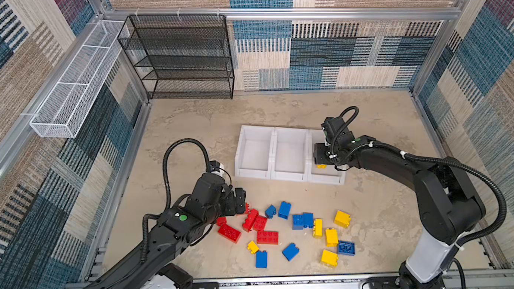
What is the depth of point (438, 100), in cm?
111.2
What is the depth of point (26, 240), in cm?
65.9
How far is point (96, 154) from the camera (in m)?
0.922
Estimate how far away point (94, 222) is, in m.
0.908
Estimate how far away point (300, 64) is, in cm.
117.0
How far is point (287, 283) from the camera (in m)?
0.781
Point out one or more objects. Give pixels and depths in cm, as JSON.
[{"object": "small yellow lego brick", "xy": [253, 248], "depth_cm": 81.7}, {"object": "white wire mesh basket", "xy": [63, 113], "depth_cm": 71.3}, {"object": "black wire shelf rack", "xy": [173, 56], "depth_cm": 111.3}]
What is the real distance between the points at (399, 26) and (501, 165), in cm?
55.9
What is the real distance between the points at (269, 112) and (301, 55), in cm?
26.3
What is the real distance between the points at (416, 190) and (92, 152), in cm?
91.9
